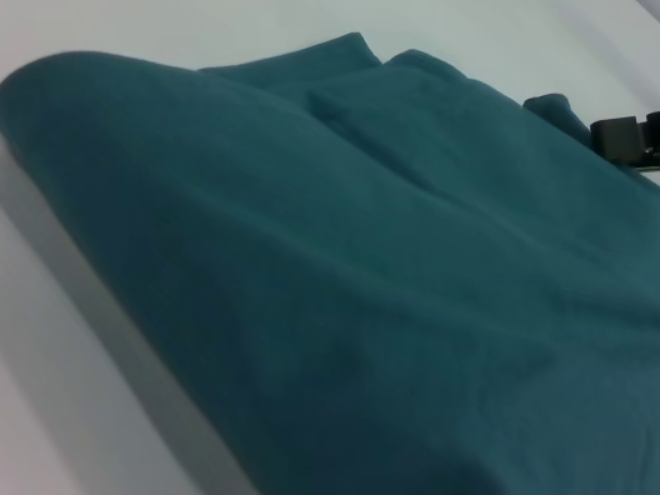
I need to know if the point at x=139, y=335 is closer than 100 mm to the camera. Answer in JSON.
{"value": false}
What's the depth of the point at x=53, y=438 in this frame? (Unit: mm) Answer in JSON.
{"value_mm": 191}
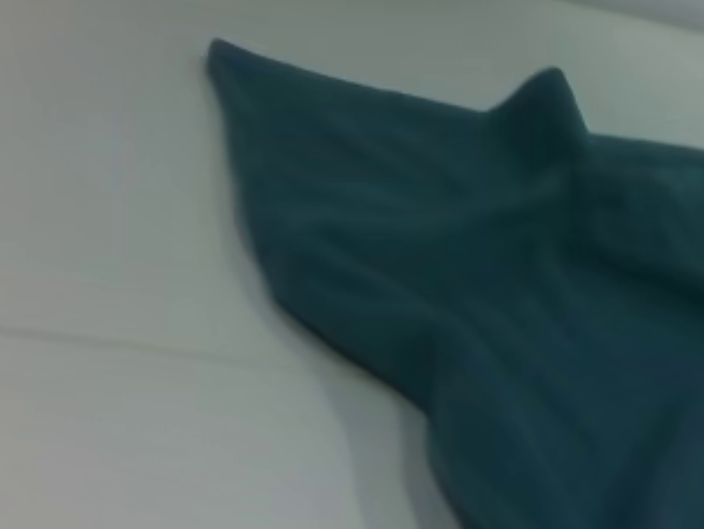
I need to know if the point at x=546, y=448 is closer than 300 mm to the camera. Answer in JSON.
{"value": false}
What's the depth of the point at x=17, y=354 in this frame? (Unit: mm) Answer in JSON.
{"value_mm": 368}
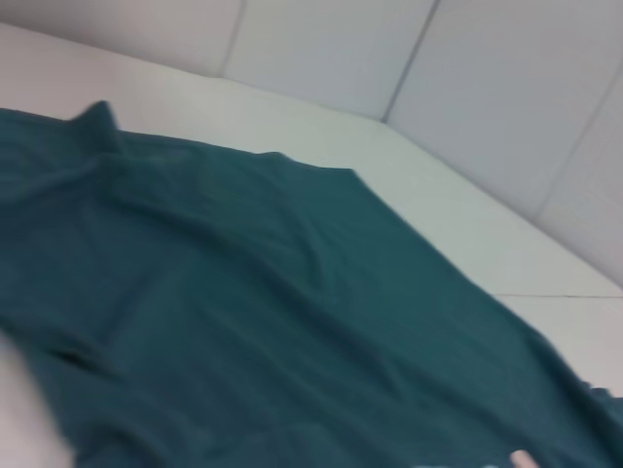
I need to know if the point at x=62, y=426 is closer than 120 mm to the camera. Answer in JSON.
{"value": false}
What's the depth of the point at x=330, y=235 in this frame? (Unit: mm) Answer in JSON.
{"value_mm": 573}
